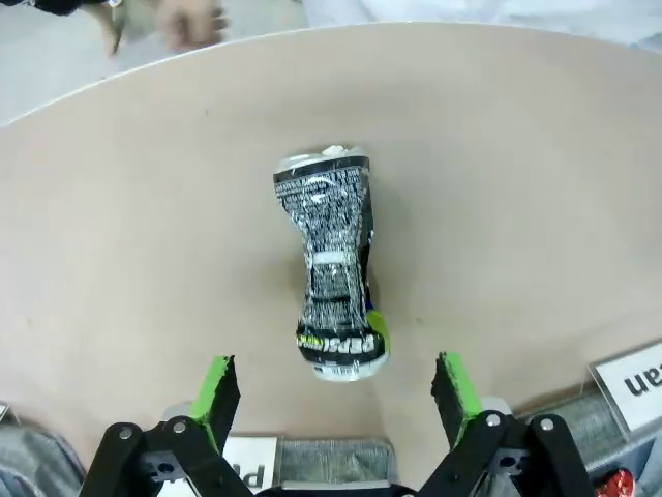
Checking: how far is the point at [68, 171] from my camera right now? ~246 millimeters.
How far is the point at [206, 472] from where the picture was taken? ~80 millimeters.
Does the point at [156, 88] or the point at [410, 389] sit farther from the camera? The point at [410, 389].
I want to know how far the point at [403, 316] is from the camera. ~258 millimeters.
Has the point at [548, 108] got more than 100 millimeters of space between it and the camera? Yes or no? Yes.
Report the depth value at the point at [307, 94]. ~228 millimeters.
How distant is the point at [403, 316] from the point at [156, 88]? ~243 millimeters.
